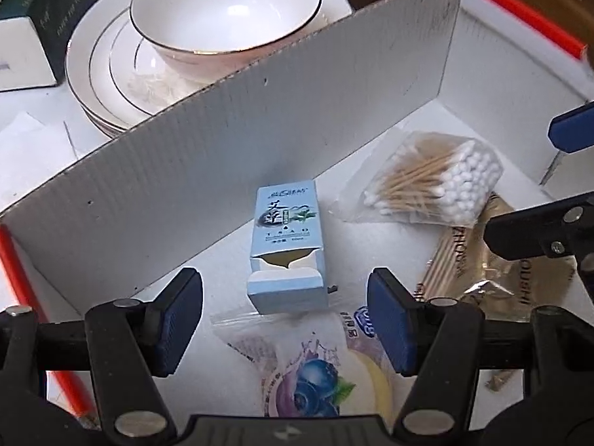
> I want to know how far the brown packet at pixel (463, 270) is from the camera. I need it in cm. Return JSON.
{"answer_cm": 21.7}
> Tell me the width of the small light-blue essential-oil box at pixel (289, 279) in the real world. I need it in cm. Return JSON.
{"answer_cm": 2.9}
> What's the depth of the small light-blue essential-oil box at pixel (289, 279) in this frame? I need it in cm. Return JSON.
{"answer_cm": 17.9}
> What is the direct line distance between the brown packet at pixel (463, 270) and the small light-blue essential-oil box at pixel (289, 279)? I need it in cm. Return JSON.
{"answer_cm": 9.1}
